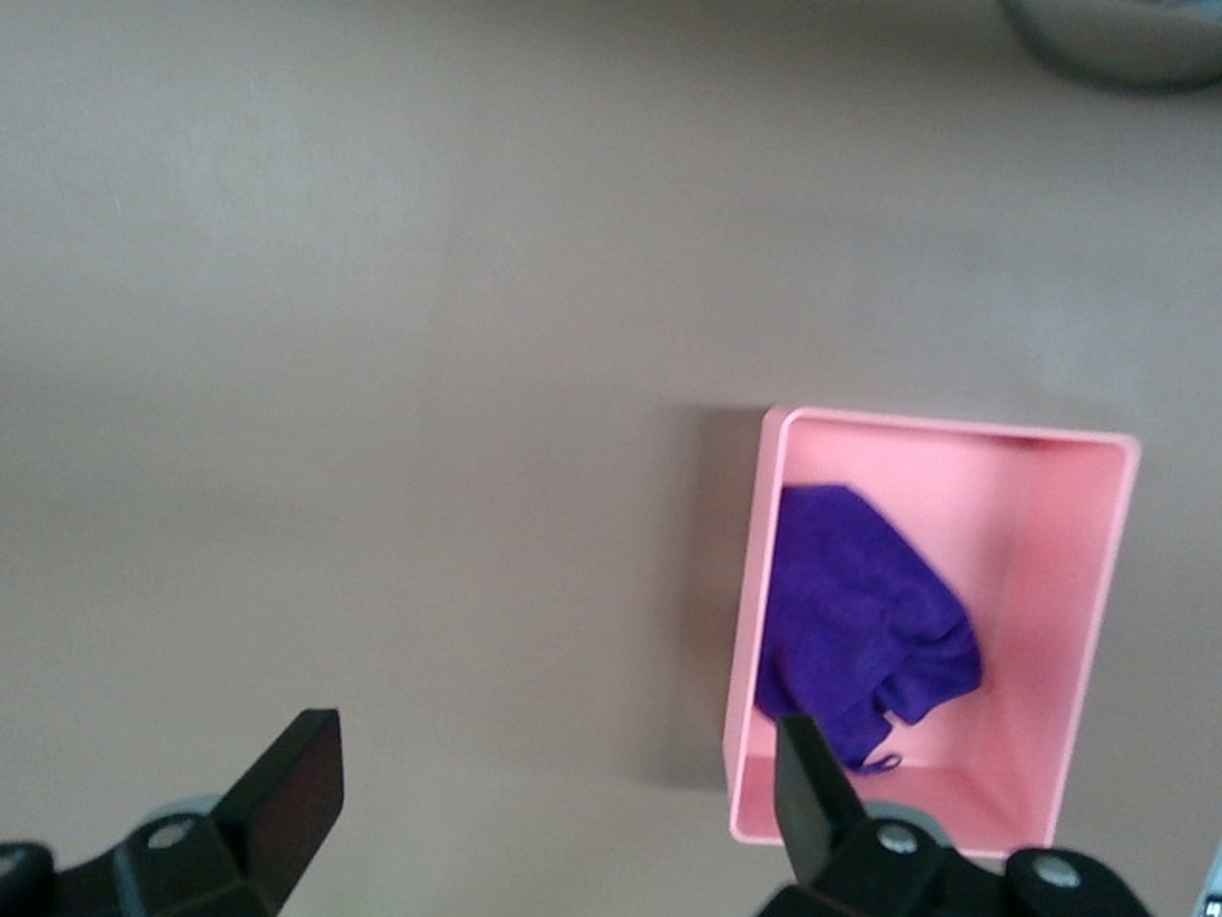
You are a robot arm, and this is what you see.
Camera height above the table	582 millimeters.
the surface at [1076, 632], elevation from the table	82 millimeters.
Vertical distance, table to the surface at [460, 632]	0 millimeters.
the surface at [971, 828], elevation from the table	80 millimeters.
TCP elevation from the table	431 millimeters.
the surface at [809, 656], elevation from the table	30 millimeters.
